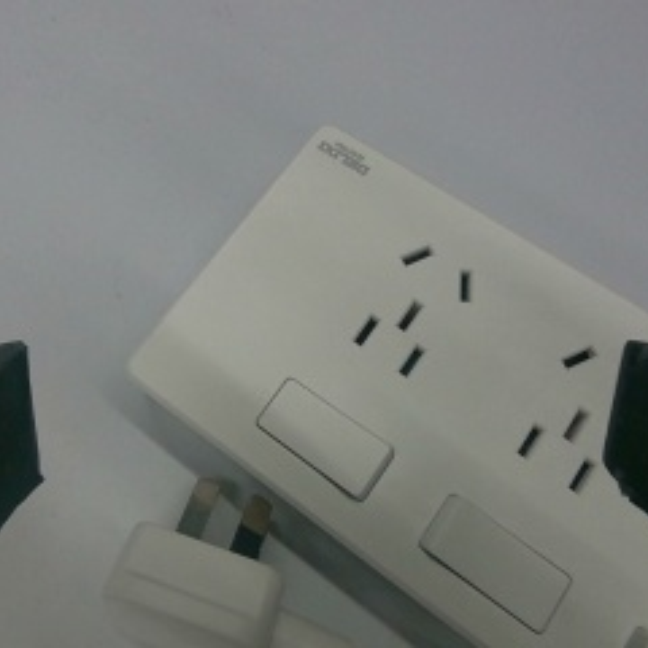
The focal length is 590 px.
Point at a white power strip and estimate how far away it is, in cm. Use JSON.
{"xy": [382, 352], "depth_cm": 13.8}
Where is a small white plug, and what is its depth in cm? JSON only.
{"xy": [190, 595], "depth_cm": 11.7}
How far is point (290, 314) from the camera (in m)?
0.142
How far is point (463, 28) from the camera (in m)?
0.191
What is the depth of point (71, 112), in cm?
19.3
